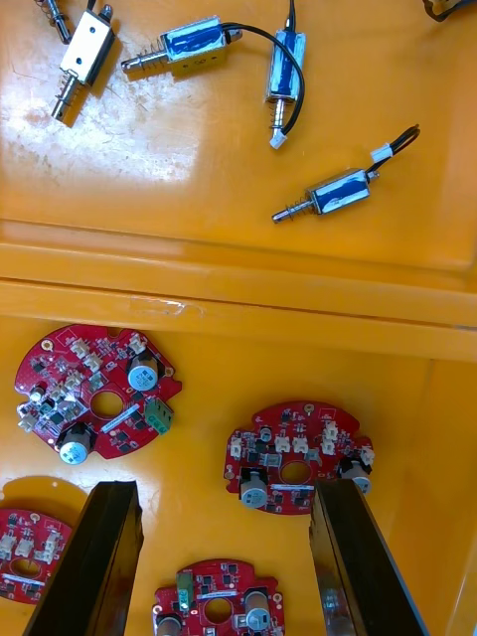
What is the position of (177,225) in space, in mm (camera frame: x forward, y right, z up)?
(220, -29, 47)

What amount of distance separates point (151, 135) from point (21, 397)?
6.77 inches

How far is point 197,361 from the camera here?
0.236 metres

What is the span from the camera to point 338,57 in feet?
0.671

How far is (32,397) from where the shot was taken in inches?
8.66

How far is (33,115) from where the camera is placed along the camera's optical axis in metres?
0.205

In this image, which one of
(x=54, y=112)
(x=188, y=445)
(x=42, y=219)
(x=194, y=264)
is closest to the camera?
(x=194, y=264)

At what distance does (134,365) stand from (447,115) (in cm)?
22.0

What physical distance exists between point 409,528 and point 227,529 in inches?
4.71

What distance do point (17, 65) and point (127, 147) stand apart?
67mm

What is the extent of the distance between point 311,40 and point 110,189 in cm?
13.2

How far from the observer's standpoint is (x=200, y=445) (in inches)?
9.80

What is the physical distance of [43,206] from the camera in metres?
0.215

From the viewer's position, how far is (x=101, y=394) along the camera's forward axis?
235 millimetres

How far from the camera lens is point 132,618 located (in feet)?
0.904

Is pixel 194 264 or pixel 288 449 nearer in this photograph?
pixel 194 264

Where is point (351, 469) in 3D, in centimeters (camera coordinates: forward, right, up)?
(23.7, 7.5, -9.9)

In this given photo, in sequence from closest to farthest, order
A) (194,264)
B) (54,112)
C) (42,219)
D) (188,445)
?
(194,264)
(54,112)
(42,219)
(188,445)

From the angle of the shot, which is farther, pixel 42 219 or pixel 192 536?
pixel 192 536

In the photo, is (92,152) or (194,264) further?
(92,152)

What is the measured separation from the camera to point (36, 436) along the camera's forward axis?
9.54 inches

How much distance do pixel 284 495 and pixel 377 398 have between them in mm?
87

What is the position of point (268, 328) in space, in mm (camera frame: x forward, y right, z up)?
(168, 17, -9)
